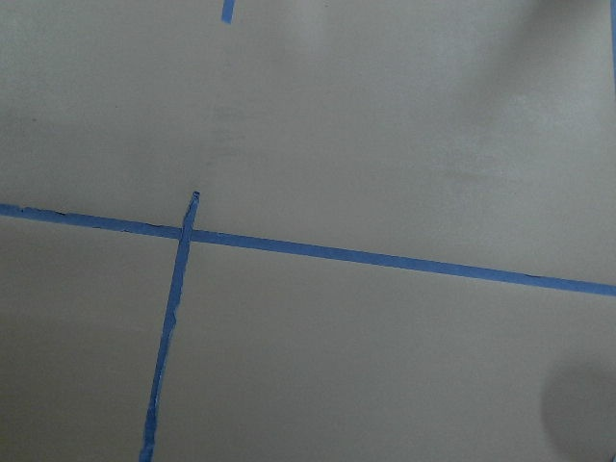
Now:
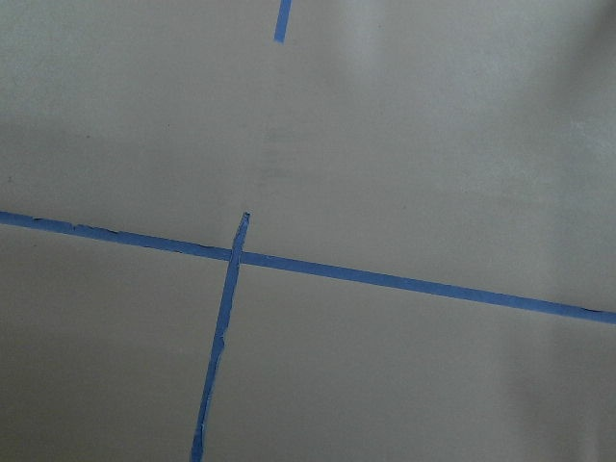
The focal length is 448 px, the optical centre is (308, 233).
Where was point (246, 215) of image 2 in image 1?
[196, 193]
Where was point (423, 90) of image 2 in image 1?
[370, 68]
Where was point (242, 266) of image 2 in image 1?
[192, 243]
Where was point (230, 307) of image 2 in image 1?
[181, 284]
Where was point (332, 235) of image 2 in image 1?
[282, 211]
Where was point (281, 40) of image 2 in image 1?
[228, 21]
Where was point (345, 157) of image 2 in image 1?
[293, 134]
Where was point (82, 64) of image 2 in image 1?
[26, 48]
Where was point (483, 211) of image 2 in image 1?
[429, 184]
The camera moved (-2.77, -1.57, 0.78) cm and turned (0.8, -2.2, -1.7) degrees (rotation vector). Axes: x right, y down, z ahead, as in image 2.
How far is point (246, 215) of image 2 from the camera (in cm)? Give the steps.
In image 1: (196, 193)
Lens distortion: small
With the camera's turn undone = (196, 193) rotated by (-0.8, 2.2, 1.7) degrees = (215, 197)
Parallax in x = 215 - 246 = -31 px
Pixels from centre = 215 - 308 = -93 px
Depth = (focal length · move right - pixels from centre · move ahead) / parallax = (448 · (-2.77) - (-93) · 0.78) / (-31) = (-1240.96 - (-72.54)) / (-31) = -1168.42 / (-31) = 37.7 cm
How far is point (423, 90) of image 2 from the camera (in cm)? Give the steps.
In image 1: (370, 68)
Lens distortion: small
With the camera's turn undone = (370, 68) rotated by (-0.8, 2.2, 1.7) degrees = (392, 76)
Parallax in x = 392 - 423 = -31 px
Pixels from centre = 392 - 308 = 84 px
Depth = (focal length · move right - pixels from centre · move ahead) / parallax = (448 · (-2.77) - 84 · 0.78) / (-31) = (-1240.96 - 65.52) / (-31) = -1306.48 / (-31) = 42.1 cm
